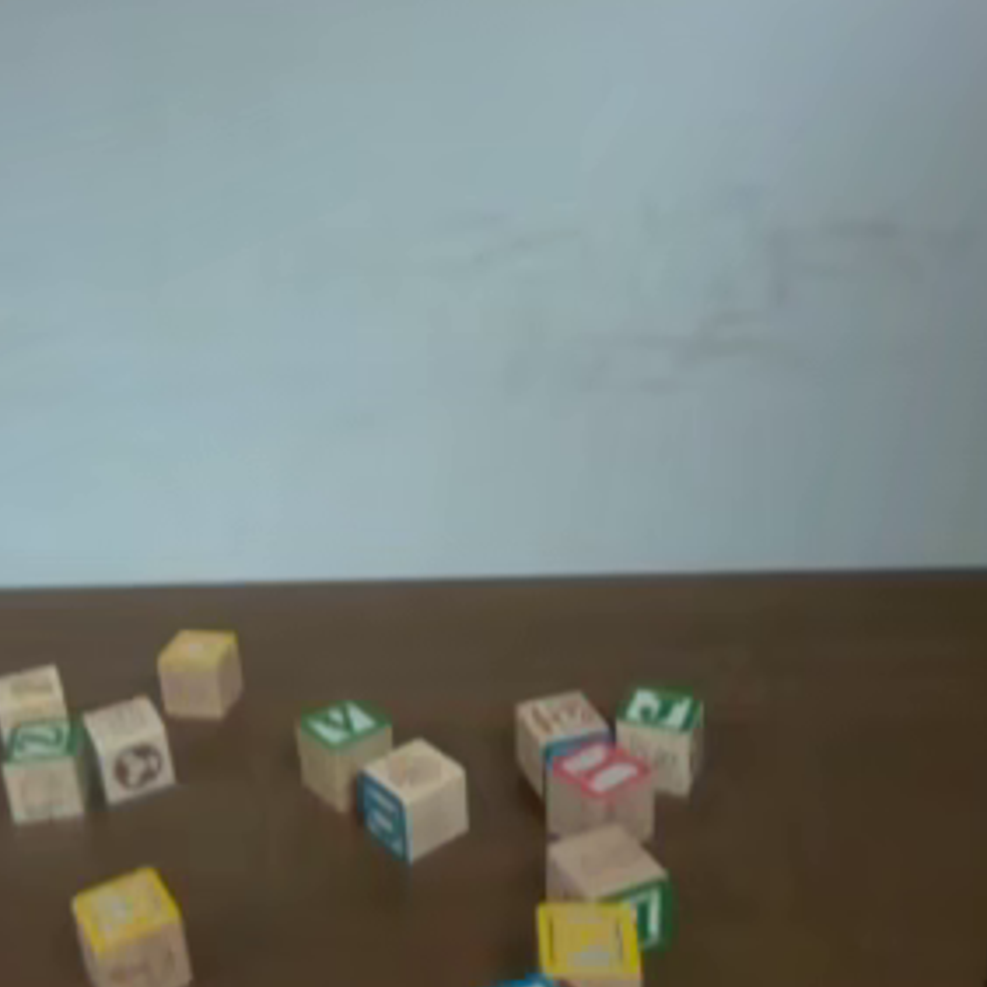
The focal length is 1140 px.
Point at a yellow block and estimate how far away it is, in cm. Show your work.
Position in the image: (127, 908)
Edges: (83, 926), (167, 892)
Size in pixels = sqrt((167 - 83)^2 + (926 - 892)^2) = 91 px
Real size: about 3.0 cm
Depth = focal length * real size / size in pixels = 1140 * 3.0 / 91 = 37.6 cm
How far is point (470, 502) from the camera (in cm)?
64.7
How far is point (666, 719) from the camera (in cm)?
46.2
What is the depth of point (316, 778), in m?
0.482
